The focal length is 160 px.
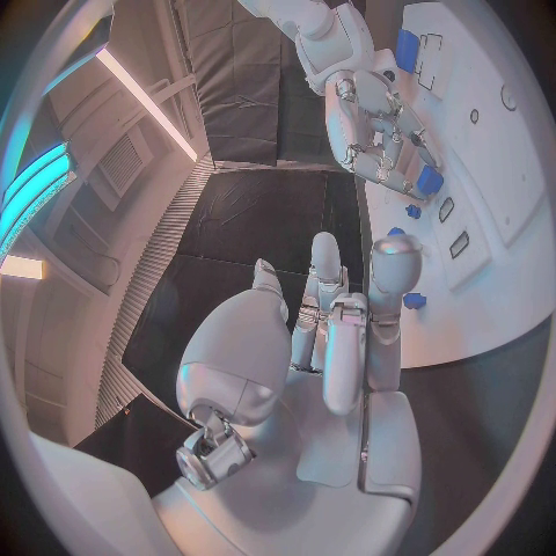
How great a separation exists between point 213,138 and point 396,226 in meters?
1.470

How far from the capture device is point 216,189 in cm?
126.0

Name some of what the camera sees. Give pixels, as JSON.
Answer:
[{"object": "task board", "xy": [491, 196]}]

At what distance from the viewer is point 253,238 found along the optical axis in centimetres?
97.9

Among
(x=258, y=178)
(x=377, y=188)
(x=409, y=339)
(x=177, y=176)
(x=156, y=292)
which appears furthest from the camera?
(x=177, y=176)

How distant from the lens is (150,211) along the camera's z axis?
56.85 inches

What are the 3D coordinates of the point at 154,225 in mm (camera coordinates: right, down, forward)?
(-1325, -449, 1320)

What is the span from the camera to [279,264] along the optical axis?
2.877 feet

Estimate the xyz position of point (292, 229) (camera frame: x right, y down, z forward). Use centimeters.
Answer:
(7.6, -23.9, 94.7)

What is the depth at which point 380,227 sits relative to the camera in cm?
27.0

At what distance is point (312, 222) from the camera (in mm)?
937

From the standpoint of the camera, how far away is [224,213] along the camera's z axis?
1.117 metres

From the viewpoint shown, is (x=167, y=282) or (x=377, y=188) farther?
(x=167, y=282)

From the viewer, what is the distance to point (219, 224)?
3.559ft

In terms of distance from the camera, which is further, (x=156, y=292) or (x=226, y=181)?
(x=226, y=181)

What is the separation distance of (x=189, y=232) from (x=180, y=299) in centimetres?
47.8

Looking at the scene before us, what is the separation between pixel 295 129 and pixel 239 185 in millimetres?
579

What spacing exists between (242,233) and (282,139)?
0.662 metres
